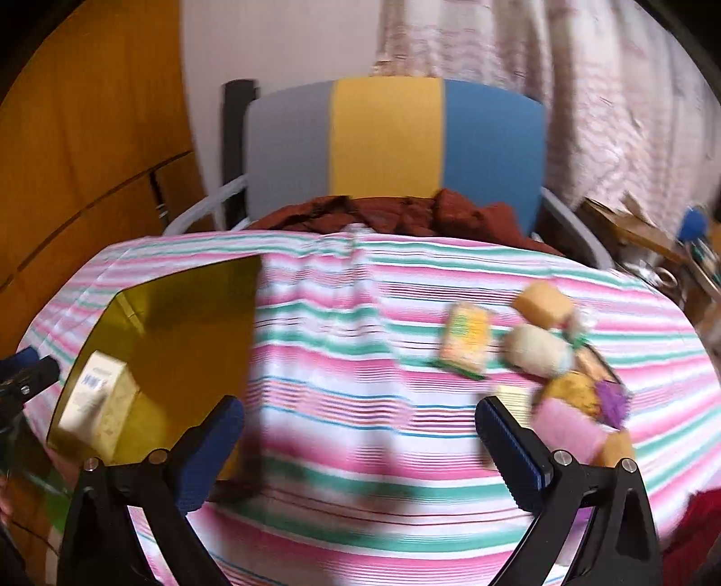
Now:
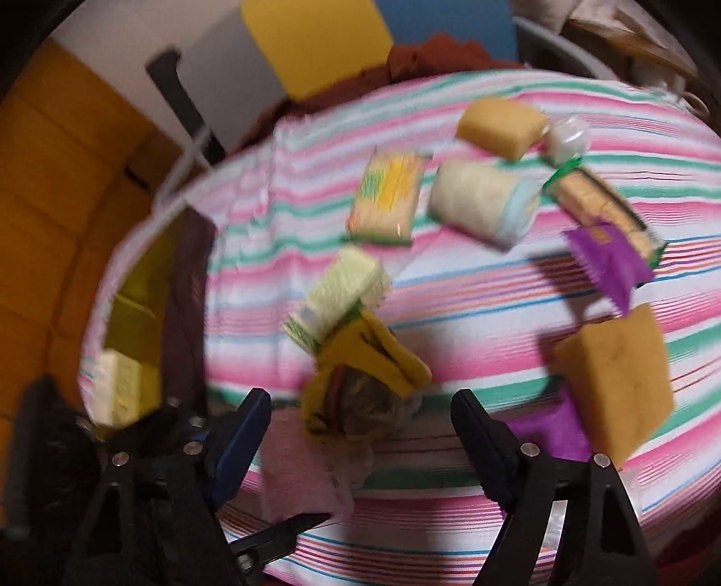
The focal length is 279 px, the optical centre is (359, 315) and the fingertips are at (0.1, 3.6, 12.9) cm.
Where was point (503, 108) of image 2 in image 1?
[551, 293]
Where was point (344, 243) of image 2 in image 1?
[430, 366]
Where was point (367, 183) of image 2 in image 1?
[456, 323]
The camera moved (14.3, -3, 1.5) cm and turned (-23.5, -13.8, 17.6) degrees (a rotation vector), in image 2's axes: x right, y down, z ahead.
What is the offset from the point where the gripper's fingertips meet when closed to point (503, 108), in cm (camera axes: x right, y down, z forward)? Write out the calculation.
In image 1: (551, 293)
Lens distortion: too large to triangulate
Depth by eye ≈ 16.9 cm
Right of the camera ≈ 12.8 cm
Down from the camera ≈ -18.3 cm
Offset = (right, down, depth) - fingertips = (12.8, -18.3, 16.9) - (0.1, 3.6, 12.9) = (12.7, -21.9, 4.0) cm
Between the fingers? no
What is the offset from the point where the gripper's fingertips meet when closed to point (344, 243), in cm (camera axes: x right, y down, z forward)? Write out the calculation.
In image 1: (430, 366)
Lens distortion: small
With the camera's turn undone = (430, 366) rotated by (23.5, 13.8, -17.6) degrees = (506, 211)
Disparity in x = 506 - 344 = 162 px
Pixels from centre = 506 - 359 = 147 px
Depth = (focal length · move right - pixels from centre · move ahead) / disparity = (279 · 14.3 - 147 · 1.5) / 162 = (3989.7 - 220.5) / 162 = 3769.2 / 162 = 23.3 cm
Right of the camera ≈ -1.3 cm
Down from the camera ≈ -6.2 cm
Offset = (right, down, depth) - fingertips = (-1.3, -6.2, 23.3) - (0.1, 3.6, 12.9) = (-1.4, -9.8, 10.4) cm
Between the fingers? no
